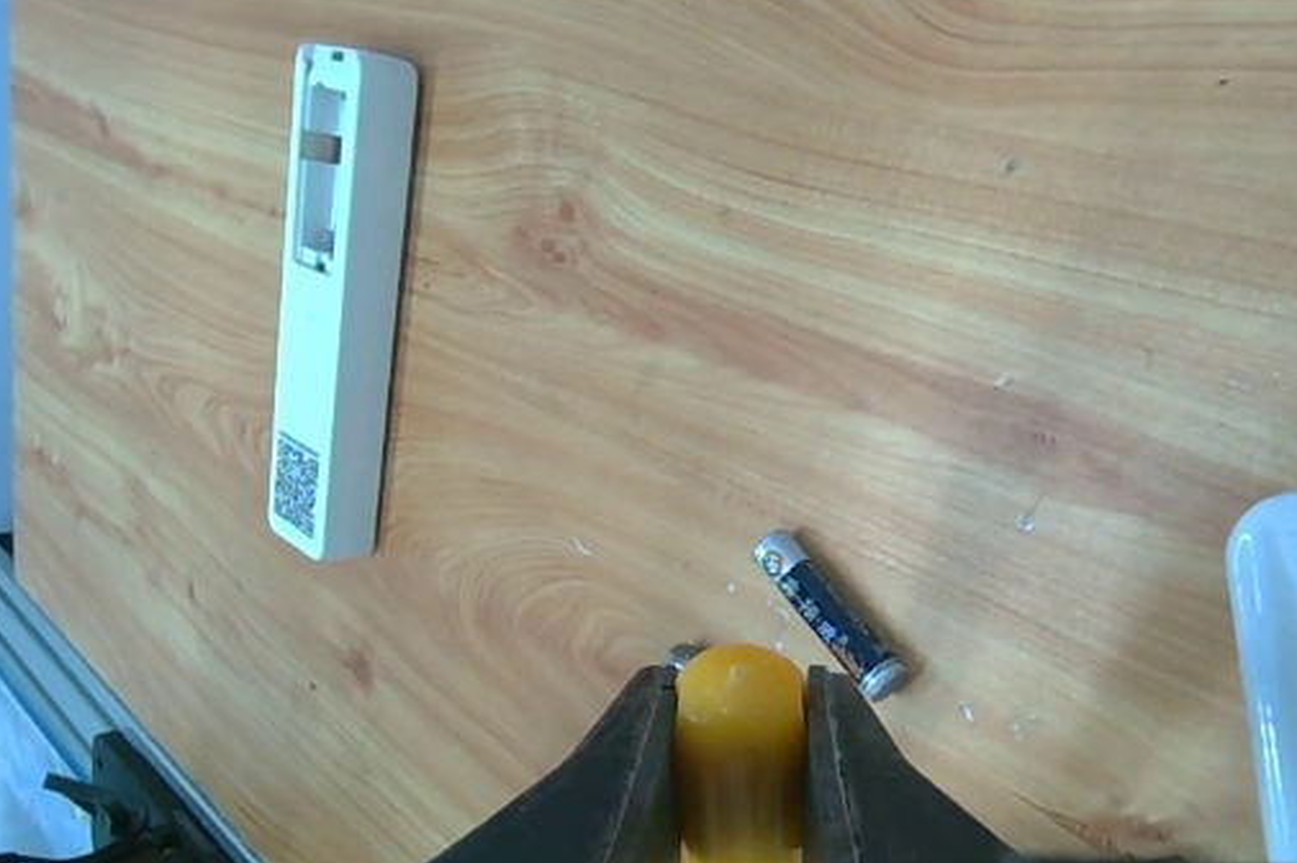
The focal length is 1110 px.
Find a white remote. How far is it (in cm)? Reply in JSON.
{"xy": [350, 147], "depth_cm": 30.3}
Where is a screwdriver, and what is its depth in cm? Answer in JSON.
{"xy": [743, 720], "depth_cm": 12.8}
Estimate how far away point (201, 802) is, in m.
0.475
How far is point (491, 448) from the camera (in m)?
0.310
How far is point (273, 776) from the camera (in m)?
0.428
